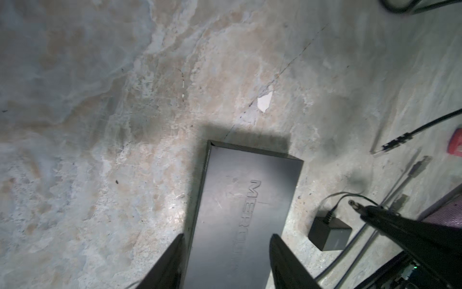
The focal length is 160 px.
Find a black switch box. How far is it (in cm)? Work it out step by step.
Location: (329, 236)
Endpoints: (311, 227), (347, 242)
Apparent size = √((347 - 311)² + (242 - 227)²) = 39 px
Actual size ≈ 5.3 cm
Distance = focal length · actual size / apparent size = 160 · 5.3 / 39 = 21.7 cm
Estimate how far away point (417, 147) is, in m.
0.287
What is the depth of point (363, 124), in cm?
22.4
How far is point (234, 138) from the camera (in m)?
0.162
